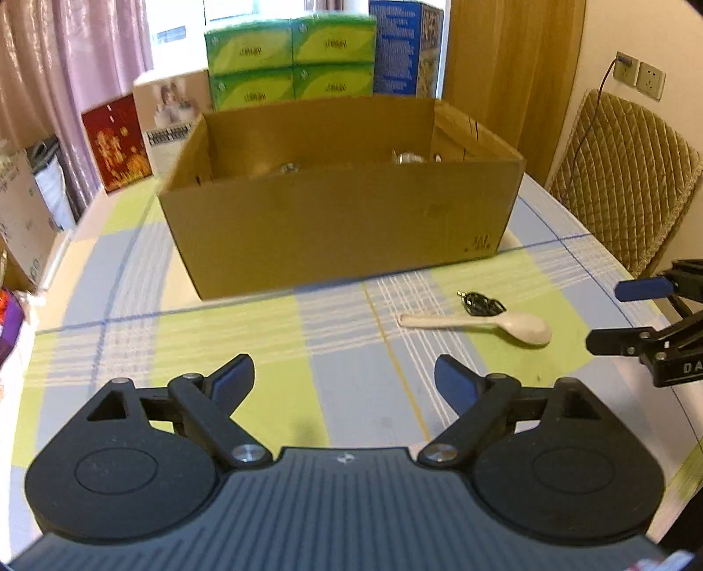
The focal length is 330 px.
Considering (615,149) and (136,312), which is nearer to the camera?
(136,312)

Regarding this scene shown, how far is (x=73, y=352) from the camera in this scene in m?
0.247

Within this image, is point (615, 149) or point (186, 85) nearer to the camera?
point (186, 85)

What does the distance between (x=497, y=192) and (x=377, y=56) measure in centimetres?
34.6

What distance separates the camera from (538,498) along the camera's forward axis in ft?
0.134

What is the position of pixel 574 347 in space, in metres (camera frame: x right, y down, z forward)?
(0.227, 0.069, 0.266)

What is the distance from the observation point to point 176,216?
229 millimetres

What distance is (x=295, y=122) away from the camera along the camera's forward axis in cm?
39.2

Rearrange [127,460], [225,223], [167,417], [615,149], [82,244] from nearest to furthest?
[127,460]
[167,417]
[225,223]
[82,244]
[615,149]

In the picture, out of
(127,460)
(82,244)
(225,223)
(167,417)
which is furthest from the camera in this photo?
(82,244)

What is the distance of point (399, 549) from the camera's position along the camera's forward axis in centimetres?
3.6

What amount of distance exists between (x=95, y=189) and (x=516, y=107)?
1.678 metres

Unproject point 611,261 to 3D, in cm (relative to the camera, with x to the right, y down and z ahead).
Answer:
(37.9, -2.6, 35.9)

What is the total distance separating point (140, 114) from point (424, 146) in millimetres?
450

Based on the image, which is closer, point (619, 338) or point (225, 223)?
point (619, 338)

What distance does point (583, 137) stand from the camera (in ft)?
2.213

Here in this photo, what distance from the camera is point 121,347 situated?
261 mm

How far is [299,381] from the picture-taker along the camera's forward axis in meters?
0.252

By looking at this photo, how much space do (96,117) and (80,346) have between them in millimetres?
355

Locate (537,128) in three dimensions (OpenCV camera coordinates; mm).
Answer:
(563, -447, 783)

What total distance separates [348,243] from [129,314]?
24.0cm

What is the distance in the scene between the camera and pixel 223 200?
0.231 metres

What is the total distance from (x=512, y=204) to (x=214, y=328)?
31.9 centimetres
